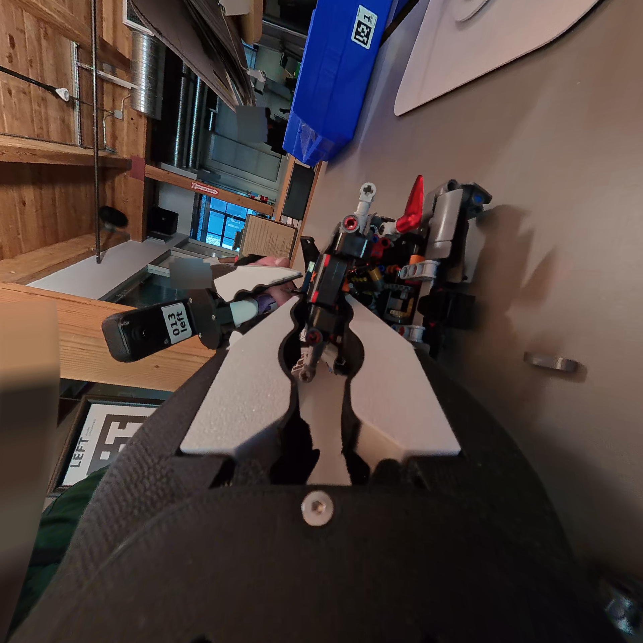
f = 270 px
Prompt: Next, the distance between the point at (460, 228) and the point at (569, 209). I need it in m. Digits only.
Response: 0.038

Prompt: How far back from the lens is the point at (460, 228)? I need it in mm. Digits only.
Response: 125

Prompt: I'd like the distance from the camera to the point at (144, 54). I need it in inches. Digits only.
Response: 132.5

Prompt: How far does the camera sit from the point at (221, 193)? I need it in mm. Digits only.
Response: 4704

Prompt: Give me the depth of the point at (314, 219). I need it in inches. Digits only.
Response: 23.7

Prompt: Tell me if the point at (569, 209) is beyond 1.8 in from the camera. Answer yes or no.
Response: Yes.

